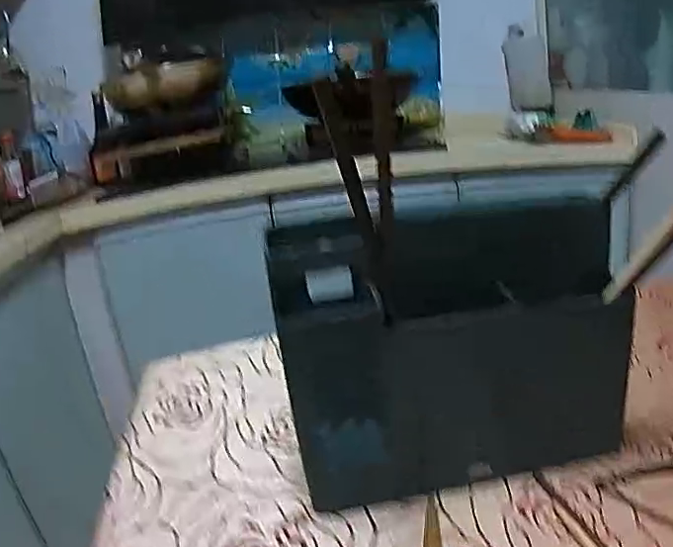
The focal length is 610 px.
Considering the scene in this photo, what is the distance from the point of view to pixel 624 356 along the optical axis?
1.112 ft

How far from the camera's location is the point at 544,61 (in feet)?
5.12

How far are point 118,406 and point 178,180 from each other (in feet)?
1.65

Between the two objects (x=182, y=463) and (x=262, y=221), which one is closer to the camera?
(x=182, y=463)

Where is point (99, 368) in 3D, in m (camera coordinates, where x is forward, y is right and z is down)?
(1.252, -0.520, 0.181)

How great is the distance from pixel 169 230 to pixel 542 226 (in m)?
0.94

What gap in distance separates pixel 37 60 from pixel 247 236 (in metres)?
0.98

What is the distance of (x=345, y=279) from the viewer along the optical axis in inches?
12.11

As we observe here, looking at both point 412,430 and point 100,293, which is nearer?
point 412,430

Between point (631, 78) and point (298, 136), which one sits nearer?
point (631, 78)

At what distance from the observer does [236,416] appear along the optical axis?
0.48 m

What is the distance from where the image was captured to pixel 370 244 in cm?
30.0

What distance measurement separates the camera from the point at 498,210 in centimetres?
34.8

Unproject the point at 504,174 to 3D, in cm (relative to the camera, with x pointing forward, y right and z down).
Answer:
(118.7, 32.7, -20.7)

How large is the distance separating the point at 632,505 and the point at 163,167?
125.7 centimetres

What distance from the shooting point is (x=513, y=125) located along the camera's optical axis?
1.61 metres

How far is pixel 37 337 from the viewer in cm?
101.1

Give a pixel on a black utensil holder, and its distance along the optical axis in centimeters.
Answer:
(457, 383), 32.9 centimeters
